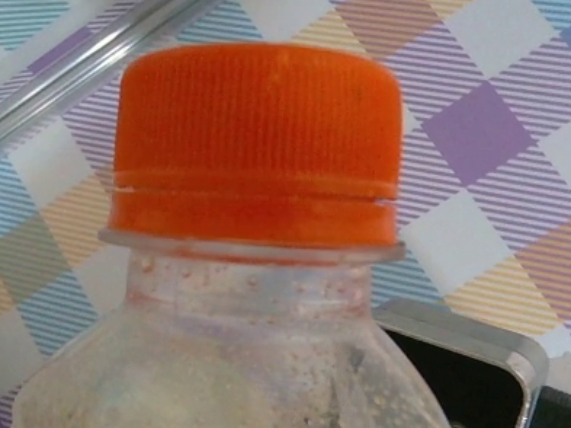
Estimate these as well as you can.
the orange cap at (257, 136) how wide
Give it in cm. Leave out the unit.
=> 2.3
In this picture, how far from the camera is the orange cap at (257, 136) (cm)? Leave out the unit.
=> 6.6
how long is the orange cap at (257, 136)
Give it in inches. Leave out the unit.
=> 1.5
